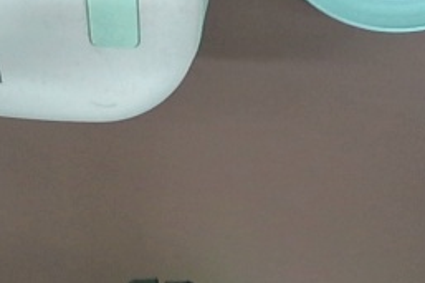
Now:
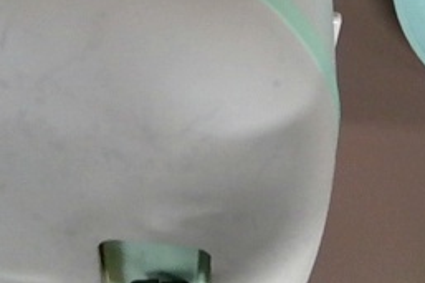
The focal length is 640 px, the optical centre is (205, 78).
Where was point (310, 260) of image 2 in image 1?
out of view
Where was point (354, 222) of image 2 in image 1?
[282, 156]
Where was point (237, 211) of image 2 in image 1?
out of view
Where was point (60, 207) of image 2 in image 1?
out of view
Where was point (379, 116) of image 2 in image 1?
[283, 52]
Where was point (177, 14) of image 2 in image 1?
out of view
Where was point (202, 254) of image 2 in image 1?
out of view
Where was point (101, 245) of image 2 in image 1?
out of view
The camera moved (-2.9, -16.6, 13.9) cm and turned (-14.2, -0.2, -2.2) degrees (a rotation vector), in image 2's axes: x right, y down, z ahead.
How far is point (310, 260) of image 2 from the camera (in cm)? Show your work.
In image 1: out of view, so can't triangulate
Estimated depth ≈ 16.5 cm
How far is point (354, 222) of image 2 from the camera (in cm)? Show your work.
In image 1: (282, 156)
Lens distortion: small
Without the rotation = (282, 156) rotated by (14.2, 0.2, 2.2) degrees = (284, 0)
Shift in y = 0 - 222 = -222 px
Pixels from centre = 0 - 78 = -78 px
Depth = (focal length * move down - pixels from centre * move ahead) / shift = (640 * (-16.6) - (-78) * 13.9) / (-222) = (-10624 - (-1084.2)) / (-222) = -9539.8 / (-222) = 43.0 cm
